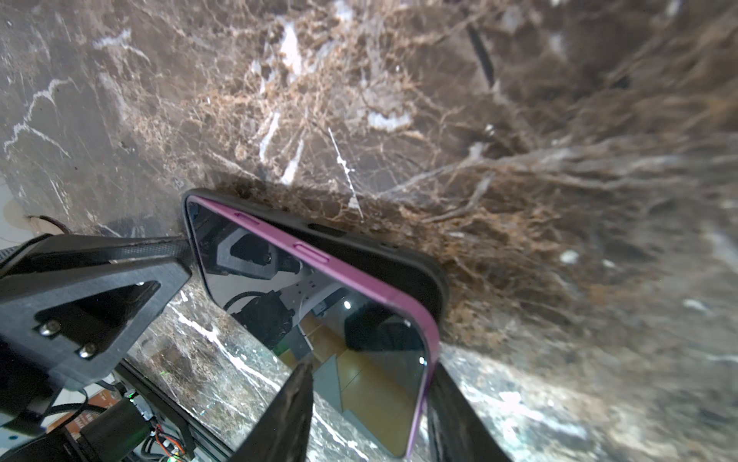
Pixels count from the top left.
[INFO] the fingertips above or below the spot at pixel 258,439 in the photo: Above.
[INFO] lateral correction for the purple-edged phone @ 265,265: Left.
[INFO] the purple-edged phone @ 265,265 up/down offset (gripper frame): 2.2 centimeters up.
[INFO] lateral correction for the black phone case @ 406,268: Right.
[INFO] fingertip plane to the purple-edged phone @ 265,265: 3.4 centimeters.
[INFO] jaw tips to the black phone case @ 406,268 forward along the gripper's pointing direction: 1.5 centimeters.
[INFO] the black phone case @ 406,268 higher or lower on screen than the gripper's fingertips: Higher.
